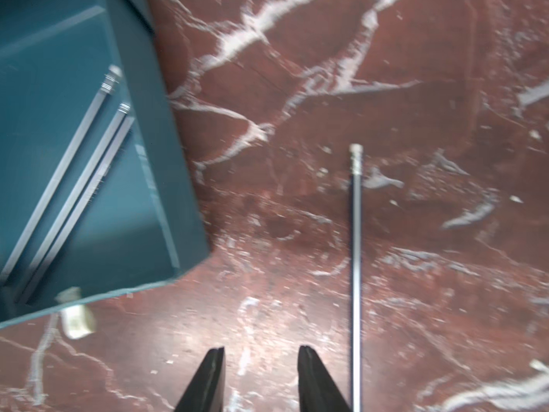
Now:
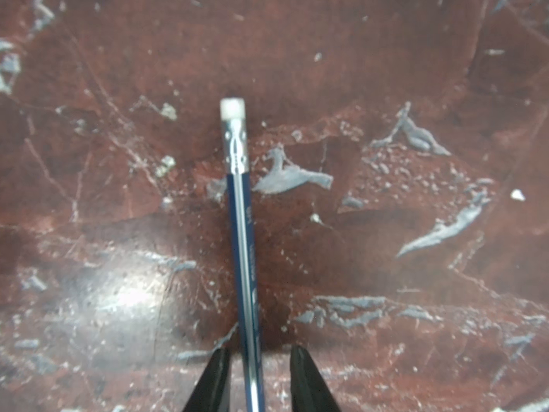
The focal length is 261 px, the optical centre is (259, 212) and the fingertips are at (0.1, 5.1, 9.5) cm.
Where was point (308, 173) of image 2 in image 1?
[389, 179]
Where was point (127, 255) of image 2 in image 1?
[298, 213]
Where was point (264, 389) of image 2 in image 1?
[361, 304]
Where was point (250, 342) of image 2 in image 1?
[356, 269]
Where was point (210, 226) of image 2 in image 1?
[339, 202]
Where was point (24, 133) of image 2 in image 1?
[267, 156]
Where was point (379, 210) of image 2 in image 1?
[429, 201]
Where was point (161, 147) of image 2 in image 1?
[321, 164]
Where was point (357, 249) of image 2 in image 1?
[417, 222]
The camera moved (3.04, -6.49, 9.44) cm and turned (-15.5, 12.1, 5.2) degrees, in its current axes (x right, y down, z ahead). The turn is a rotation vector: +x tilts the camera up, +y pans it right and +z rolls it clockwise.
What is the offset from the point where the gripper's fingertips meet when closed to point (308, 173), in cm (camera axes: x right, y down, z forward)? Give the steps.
Same point in image 1: (389, 179)
Lens distortion: small
Without the rotation = (389, 179) rotated by (15.5, -12.1, -5.2) degrees = (326, 99)
Disparity in y = 99 − 173 = -74 px
Pixels from centre = 99 − 212 = -113 px
Depth = (focal length × move down − pixels from centre × move ahead) / disparity = (261 × (-6.49) − (-113) × 9.44) / (-74) = (-1693.89 − (-1066.72)) / (-74) = -627.17 / (-74) = 8.5 cm
Right of the camera = (x − centre x) × depth / focal length = (308 − 259) × 8.5 / 261 = 1.6 cm
Down from the camera = (y − centre y) × depth / focal length = (173 − 212) × 8.5 / 261 = -1.3 cm
Offset = (right, down, depth) − fingertips = (1.6, -1.3, 8.5) − (0.1, 5.1, 9.5) = (1.5, -6.4, -1.0) cm
Would the fingertips close on that exact spot? no
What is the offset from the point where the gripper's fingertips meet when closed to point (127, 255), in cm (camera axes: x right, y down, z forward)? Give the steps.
Same point in image 1: (298, 213)
Lens distortion: small
Without the rotation = (298, 213) rotated by (15.5, -12.1, -5.2) degrees = (239, 140)
Disparity in y = 140 − 255 = -115 px
Pixels from centre = 140 − 212 = -72 px
Depth = (focal length × move down − pixels from centre × move ahead) / disparity = (261 × (-6.49) − (-72) × 9.44) / (-115) = (-1693.89 − (-679.68)) / (-115) = -1014.21 / (-115) = 8.8 cm
Right of the camera ≈ -4.4 cm
Down from the camera ≈ 1.3 cm
Offset = (right, down, depth) − fingertips = (-4.4, 1.3, 8.8) − (0.1, 5.1, 9.5) = (-4.5, -3.8, -0.7) cm
Would the fingertips close on that exact spot? no
